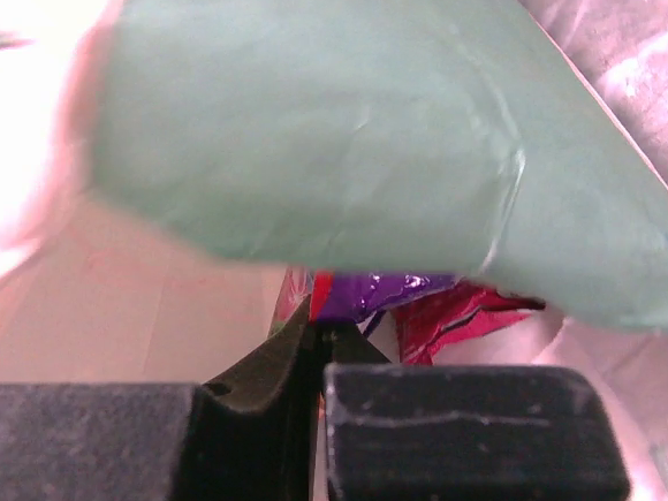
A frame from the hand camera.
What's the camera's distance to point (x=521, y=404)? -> Roughly 3.2 centimetres.
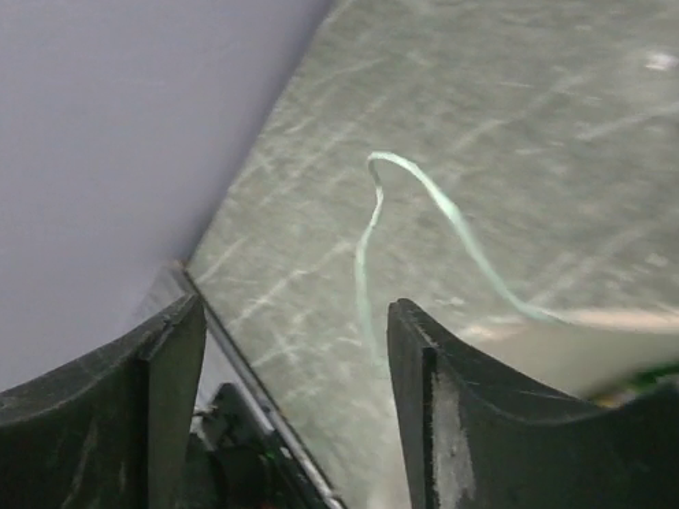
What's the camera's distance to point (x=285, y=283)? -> Roughly 56.6 centimetres.
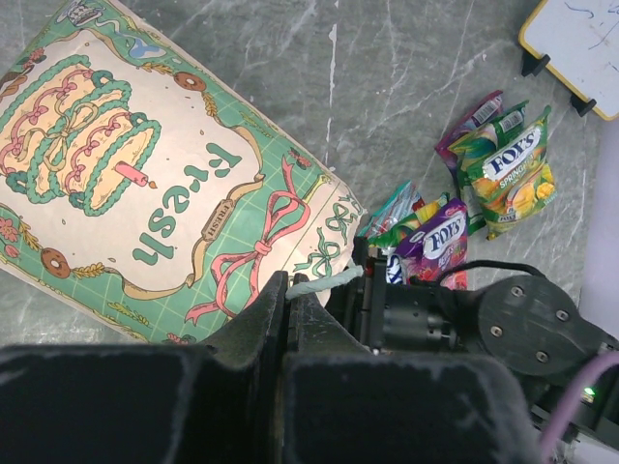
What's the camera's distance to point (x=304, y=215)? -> Roughly 21.7 centimetres.
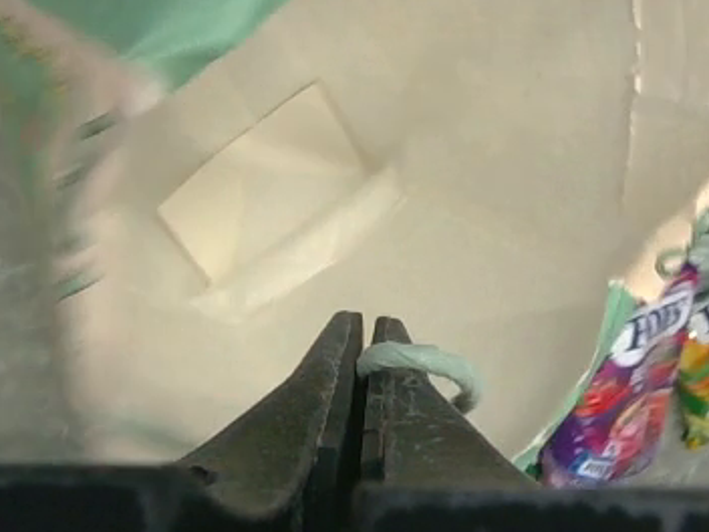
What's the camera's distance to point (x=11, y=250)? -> Roughly 37.9 centimetres.
